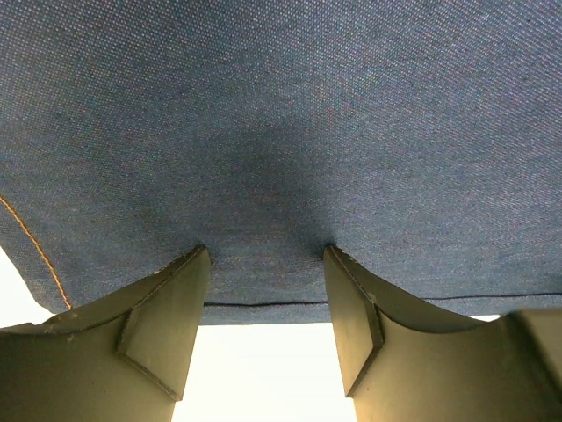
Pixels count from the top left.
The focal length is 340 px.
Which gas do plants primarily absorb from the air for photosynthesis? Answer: Plants primarily absorb carbon dioxide for photosynthesis.
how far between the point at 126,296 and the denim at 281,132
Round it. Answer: roughly 3 inches
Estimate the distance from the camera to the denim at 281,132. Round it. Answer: roughly 4 inches
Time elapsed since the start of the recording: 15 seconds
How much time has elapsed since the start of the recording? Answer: 15 seconds have elapsed since the start of the recording.
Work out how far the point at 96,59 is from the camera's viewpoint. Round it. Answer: roughly 4 inches
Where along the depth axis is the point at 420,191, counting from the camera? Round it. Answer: roughly 5 inches
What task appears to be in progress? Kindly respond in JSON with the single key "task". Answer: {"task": "handling a piece of fabric, possibly to grasp or fold it"}
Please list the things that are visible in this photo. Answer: Dark blue fabric, two gripper fingers, white surface
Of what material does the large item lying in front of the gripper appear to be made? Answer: It appears to be made of woven, denim-like cloth.
